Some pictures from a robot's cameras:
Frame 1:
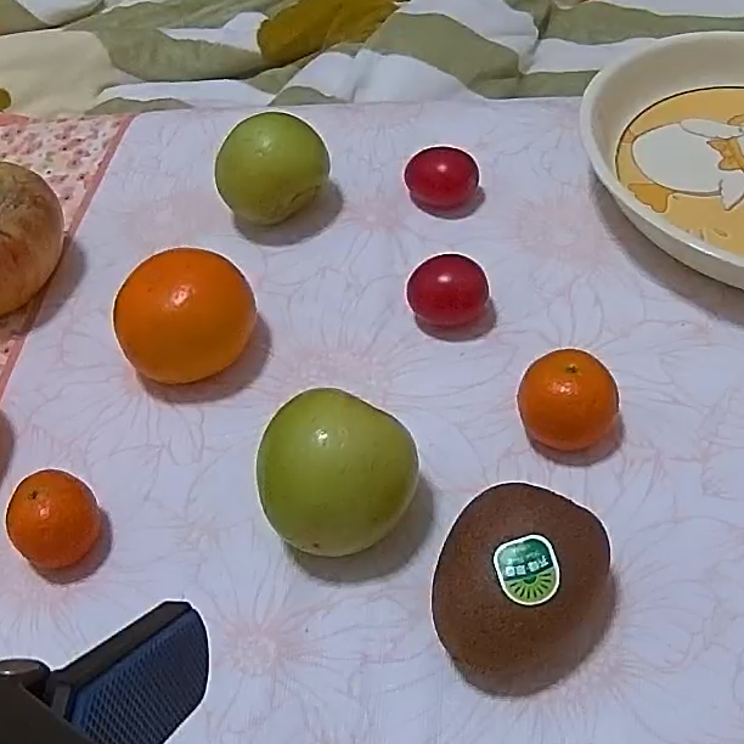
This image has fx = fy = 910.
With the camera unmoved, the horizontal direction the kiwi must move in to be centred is left.
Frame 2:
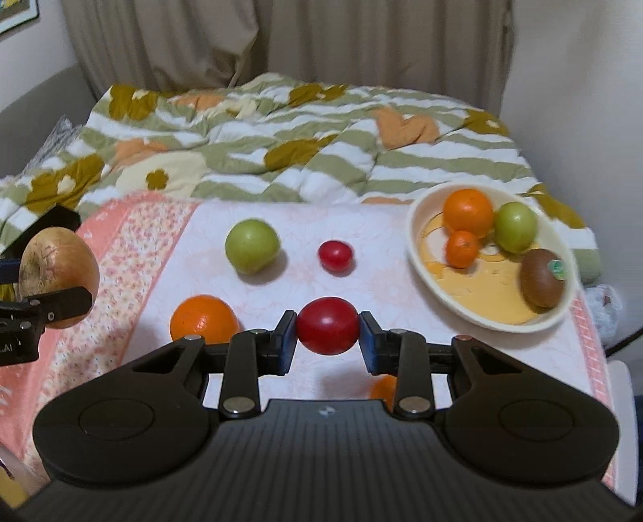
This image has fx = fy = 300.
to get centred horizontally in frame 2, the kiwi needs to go left.
